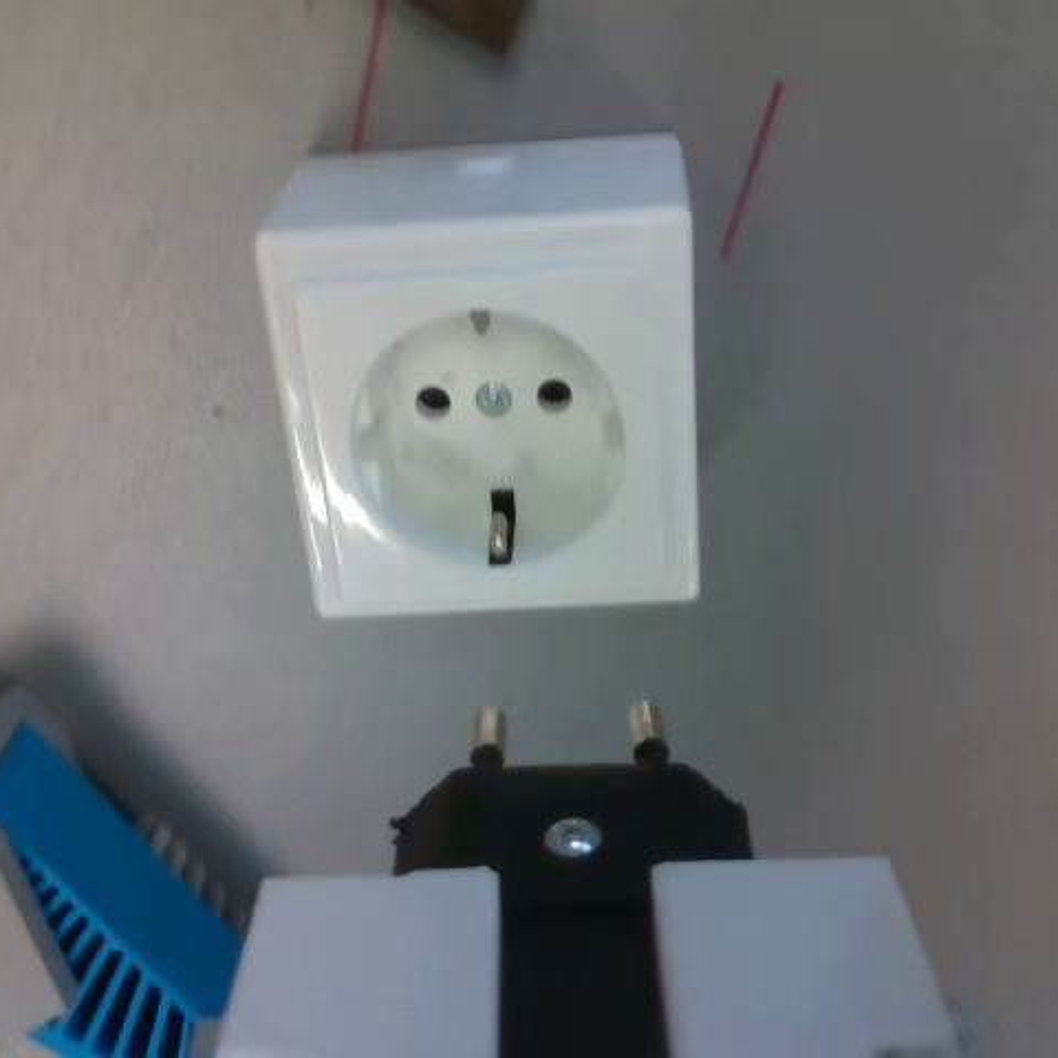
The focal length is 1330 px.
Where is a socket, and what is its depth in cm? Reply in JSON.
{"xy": [481, 318], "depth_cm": 18.8}
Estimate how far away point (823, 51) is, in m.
0.215
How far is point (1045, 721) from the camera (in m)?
0.272
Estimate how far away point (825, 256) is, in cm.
23.0
